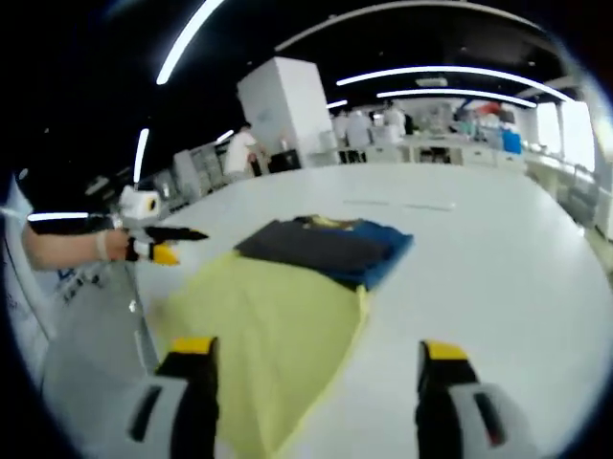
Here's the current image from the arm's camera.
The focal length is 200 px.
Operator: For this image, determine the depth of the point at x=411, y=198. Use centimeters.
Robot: 47.9
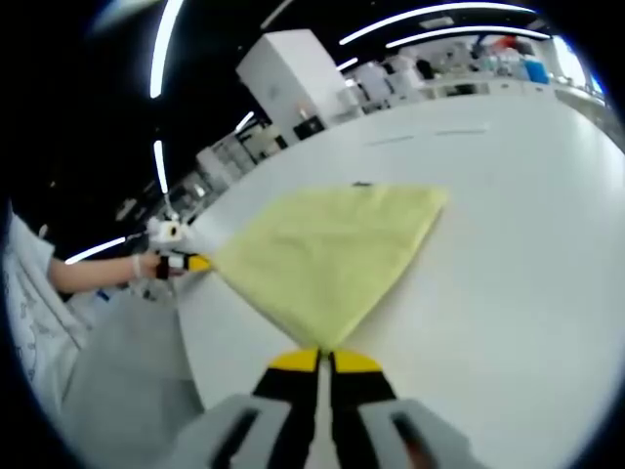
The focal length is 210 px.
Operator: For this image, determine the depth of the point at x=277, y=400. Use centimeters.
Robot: 5.9
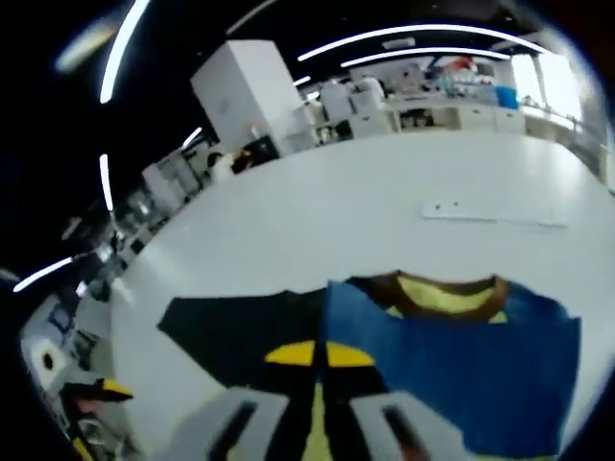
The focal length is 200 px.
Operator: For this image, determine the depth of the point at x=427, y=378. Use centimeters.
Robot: 12.5
